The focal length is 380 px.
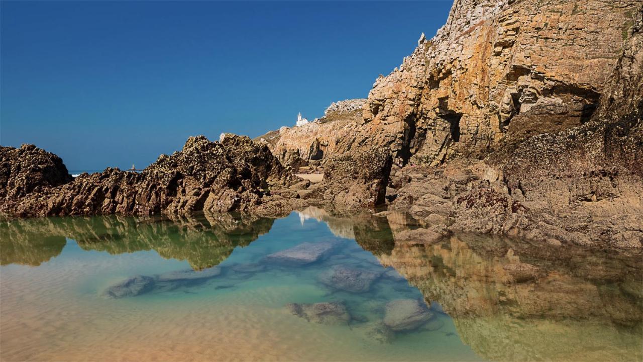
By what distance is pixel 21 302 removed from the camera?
9.46 metres

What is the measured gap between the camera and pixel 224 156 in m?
28.7

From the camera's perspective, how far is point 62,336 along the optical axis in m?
7.50

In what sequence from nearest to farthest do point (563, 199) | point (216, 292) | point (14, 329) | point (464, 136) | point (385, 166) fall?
point (14, 329) → point (216, 292) → point (563, 199) → point (385, 166) → point (464, 136)

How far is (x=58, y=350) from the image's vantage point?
6.91 m

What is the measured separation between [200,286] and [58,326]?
11.2ft

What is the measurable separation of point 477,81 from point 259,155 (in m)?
22.3

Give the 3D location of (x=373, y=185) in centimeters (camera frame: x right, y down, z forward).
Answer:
(344, 28, 2500)

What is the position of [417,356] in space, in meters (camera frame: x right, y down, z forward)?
(1.66, 3.05, 6.58)

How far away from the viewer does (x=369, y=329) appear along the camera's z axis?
25.2ft

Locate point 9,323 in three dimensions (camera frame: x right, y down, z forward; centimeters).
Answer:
(-672, 306, 816)

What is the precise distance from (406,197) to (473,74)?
16.8m

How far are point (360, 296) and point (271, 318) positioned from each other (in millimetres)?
2448

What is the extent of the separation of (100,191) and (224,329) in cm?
2253

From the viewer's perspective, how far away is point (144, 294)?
10039 mm

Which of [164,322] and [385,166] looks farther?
[385,166]

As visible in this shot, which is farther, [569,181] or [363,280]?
[569,181]

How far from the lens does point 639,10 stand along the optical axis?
20734 millimetres

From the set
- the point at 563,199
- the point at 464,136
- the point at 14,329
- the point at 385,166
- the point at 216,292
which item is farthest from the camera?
the point at 464,136

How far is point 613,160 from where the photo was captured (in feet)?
49.0

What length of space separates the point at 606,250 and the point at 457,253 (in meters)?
4.49

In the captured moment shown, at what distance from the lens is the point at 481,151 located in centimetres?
3272

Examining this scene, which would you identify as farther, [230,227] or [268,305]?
[230,227]
